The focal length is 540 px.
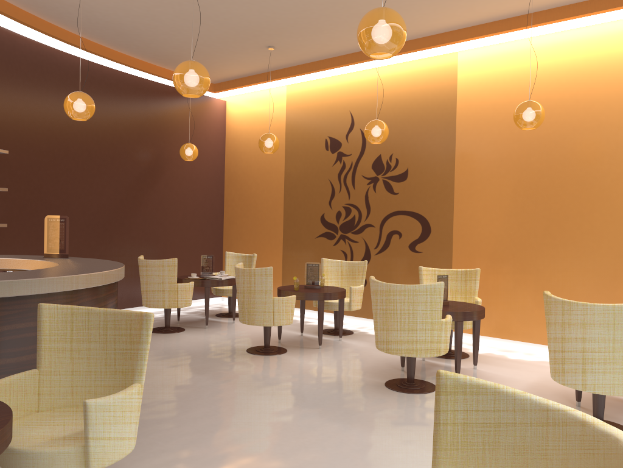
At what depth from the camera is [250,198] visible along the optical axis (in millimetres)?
9754

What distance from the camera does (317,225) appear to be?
8.79 m

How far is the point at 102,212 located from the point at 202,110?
277 cm

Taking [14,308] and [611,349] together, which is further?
[611,349]

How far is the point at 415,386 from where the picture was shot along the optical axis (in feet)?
16.3

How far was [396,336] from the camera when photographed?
475 cm

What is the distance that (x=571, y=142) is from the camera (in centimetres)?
638

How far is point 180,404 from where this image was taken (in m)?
4.37

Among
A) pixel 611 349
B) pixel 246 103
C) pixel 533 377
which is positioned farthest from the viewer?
pixel 246 103

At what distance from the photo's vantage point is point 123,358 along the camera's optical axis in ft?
9.46

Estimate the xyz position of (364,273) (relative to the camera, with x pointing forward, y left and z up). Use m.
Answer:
(7.51, -0.73, -0.55)

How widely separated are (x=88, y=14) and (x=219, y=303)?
5.33 meters

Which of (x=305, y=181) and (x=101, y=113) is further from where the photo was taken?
(x=305, y=181)

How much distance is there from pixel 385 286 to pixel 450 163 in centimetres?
318

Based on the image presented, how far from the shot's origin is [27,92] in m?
6.93

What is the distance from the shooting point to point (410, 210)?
7715 millimetres

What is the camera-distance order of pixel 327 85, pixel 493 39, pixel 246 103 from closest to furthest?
pixel 493 39 → pixel 327 85 → pixel 246 103

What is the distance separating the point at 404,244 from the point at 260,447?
4.71 meters

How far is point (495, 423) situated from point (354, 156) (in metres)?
6.94

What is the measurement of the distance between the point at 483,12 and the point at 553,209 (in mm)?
2460

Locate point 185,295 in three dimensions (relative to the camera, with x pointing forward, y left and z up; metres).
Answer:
(7.19, 1.68, -0.82)

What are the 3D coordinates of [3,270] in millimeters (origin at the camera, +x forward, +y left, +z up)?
(5106, 2910, -343)

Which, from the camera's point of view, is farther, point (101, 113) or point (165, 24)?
point (101, 113)
